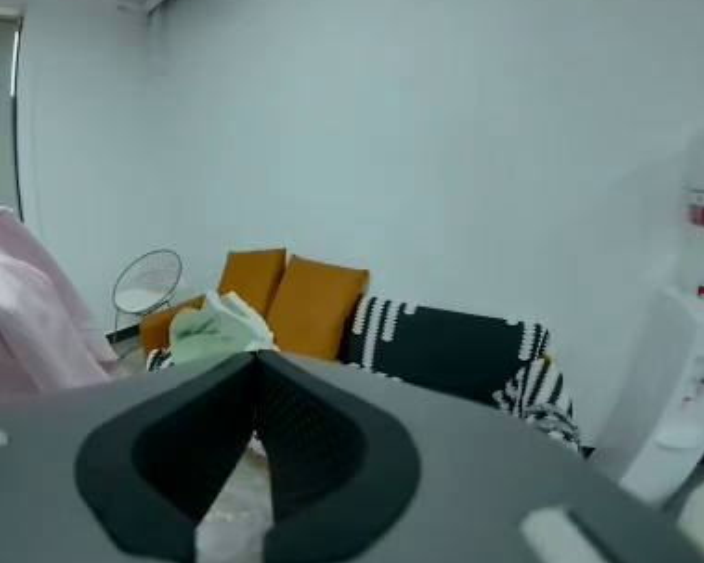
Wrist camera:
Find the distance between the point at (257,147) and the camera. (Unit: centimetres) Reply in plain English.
The distance from the camera to the point at (257,147) is 151.4 cm.
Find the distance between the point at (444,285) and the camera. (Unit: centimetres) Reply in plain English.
The distance from the camera to the point at (444,285) is 136.6 cm.
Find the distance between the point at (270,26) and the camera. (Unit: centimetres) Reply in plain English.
The distance from the camera to the point at (270,26) is 121.0 cm.
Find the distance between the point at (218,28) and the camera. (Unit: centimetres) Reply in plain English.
The distance from the camera to the point at (218,28) is 131.4 cm.
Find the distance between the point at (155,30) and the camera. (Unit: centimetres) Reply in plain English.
The distance from the camera to the point at (155,30) is 146.5 cm.
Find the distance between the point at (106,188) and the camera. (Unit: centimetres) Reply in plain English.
The distance from the camera to the point at (106,188) is 158.2 cm.
